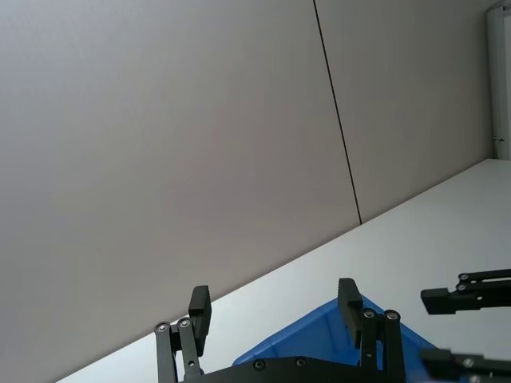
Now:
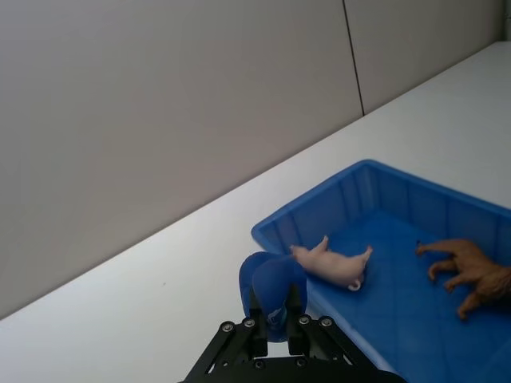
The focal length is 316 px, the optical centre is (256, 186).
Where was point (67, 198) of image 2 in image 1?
[59, 299]
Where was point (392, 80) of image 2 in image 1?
[388, 191]
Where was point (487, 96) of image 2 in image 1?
[480, 217]
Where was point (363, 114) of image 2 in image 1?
[360, 222]
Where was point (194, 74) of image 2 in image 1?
[197, 186]
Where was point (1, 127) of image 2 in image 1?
[10, 230]
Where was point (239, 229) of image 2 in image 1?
[226, 346]
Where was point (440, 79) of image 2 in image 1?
[435, 192]
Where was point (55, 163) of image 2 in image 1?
[54, 264]
